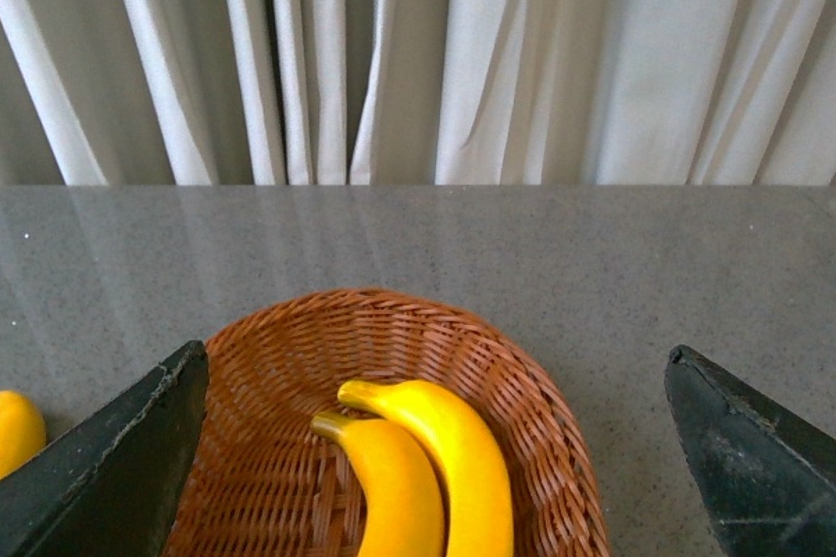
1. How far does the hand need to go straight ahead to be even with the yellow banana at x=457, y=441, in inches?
5.2 inches
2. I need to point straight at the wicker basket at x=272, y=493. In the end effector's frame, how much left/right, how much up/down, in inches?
3.1 inches to the left and 8.8 inches down
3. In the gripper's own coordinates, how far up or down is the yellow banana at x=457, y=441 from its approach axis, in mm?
182 millimetres down
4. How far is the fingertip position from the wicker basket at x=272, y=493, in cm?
26.8 centimetres
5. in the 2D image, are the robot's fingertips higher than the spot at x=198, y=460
yes
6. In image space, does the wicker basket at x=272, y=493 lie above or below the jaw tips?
below
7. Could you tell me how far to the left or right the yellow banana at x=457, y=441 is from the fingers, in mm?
28 millimetres to the right
